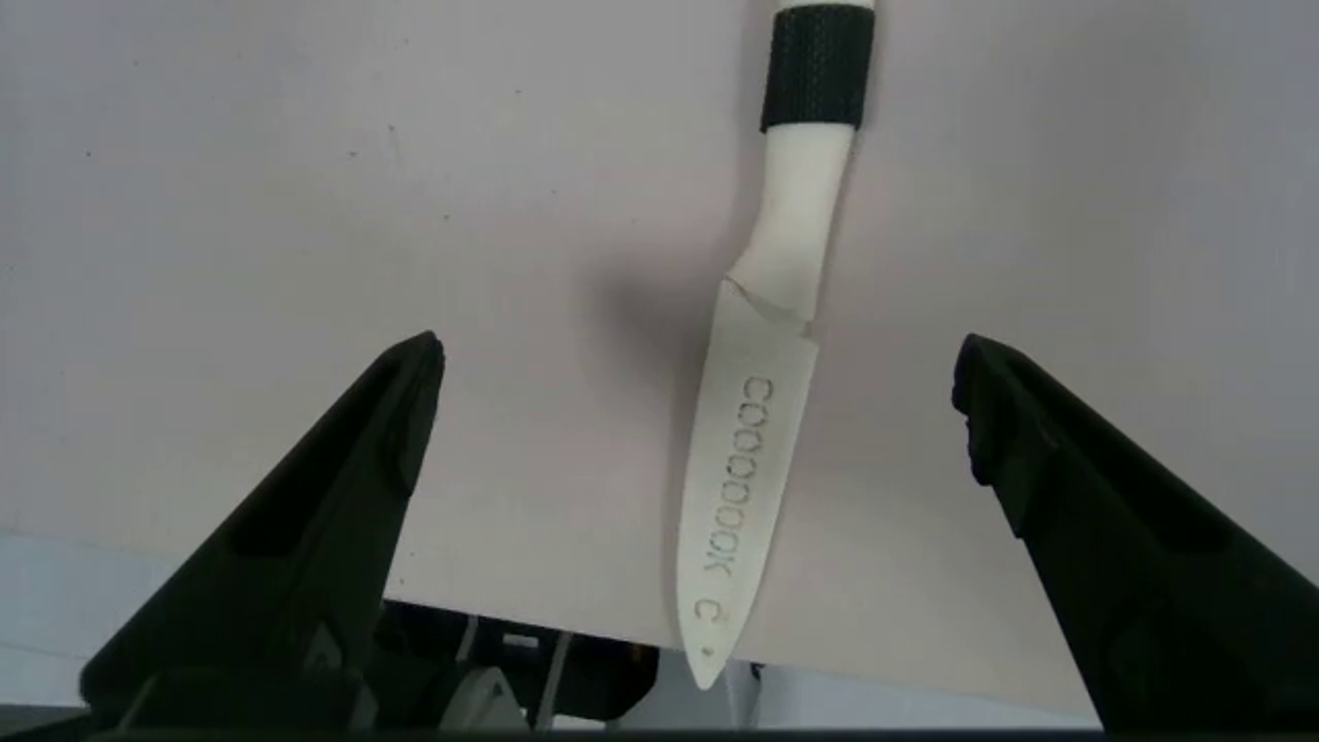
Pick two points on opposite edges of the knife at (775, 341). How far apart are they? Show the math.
Real size ≈ 2.5 cm
Endpoints: (713, 330), (816, 349)
Size in the image = √((816 − 713)² + (349 − 330)²) = 105 px
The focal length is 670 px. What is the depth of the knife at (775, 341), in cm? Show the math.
Depth = focal length × real size / size in the image = 670 × 2.5 / 105 = 16.0 cm
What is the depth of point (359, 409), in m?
0.10
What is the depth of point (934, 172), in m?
0.15
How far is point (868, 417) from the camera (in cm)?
16.6
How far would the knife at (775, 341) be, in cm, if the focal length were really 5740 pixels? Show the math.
Depth = focal length × real size / size in the image = 5740 × 2.5 / 105 = 136.7 cm
